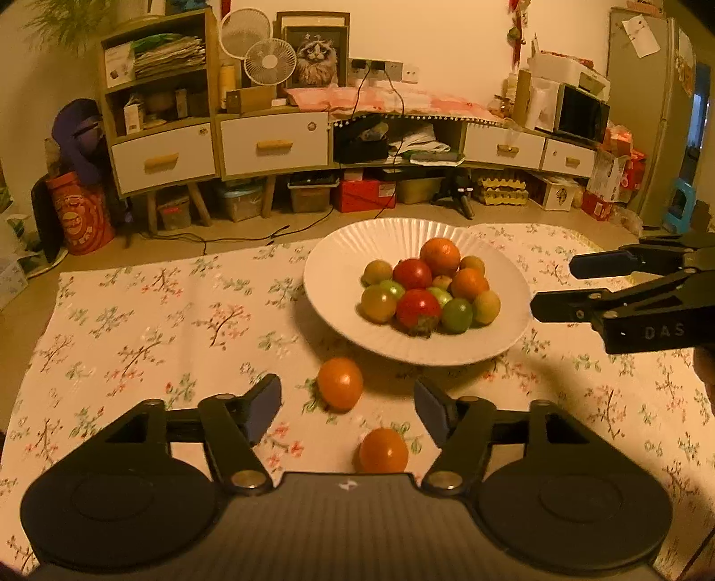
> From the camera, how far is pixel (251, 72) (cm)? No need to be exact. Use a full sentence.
Pixel (251, 72) lies at roughly 93 centimeters from the camera.
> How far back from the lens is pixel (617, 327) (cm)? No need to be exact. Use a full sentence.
The estimated depth of pixel (617, 327) from the camera is 11 centimeters.
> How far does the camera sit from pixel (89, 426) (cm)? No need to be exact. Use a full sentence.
The camera is separated from pixel (89, 426) by 19 centimeters.
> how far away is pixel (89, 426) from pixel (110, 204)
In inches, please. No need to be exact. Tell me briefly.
Straight-line distance, pixel (110, 204) to pixel (89, 426): 49 inches.
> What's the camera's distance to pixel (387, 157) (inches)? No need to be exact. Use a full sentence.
The distance from the camera to pixel (387, 157) is 45 inches.
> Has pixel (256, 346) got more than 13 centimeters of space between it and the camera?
yes
